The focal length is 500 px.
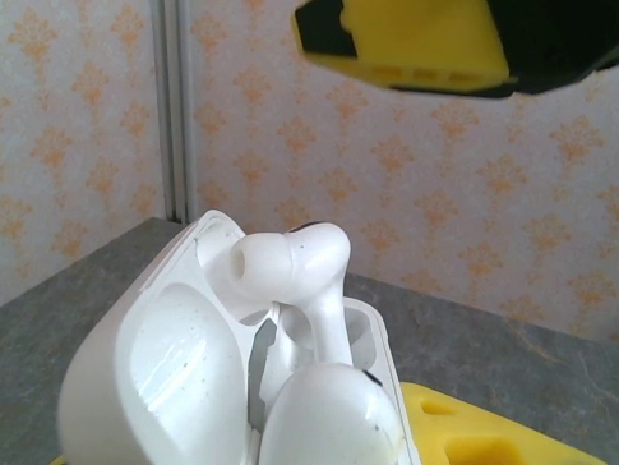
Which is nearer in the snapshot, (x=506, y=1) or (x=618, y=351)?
(x=506, y=1)

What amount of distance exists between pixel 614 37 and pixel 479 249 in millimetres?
575

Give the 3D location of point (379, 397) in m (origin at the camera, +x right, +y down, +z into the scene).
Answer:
(0.009, 0.020, 0.061)

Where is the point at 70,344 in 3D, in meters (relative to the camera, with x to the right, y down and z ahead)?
(-0.252, 0.118, 0.535)

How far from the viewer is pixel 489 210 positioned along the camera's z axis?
64.4 centimetres

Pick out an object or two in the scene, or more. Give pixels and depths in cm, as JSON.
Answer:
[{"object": "open white charging case", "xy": [162, 403], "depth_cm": 5.6}]

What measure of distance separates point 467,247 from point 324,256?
0.63 metres

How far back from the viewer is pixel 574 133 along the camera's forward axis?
56.6 cm

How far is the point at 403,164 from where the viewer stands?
0.67 metres

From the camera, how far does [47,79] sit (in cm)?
56.8

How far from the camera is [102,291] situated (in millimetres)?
620

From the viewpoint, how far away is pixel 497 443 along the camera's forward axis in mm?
69

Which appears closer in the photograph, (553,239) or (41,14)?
(41,14)

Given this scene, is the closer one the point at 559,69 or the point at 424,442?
the point at 424,442

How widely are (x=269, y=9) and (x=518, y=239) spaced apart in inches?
17.36

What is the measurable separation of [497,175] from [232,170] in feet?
1.27

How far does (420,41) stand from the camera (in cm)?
14.1

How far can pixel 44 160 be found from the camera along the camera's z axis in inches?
23.26
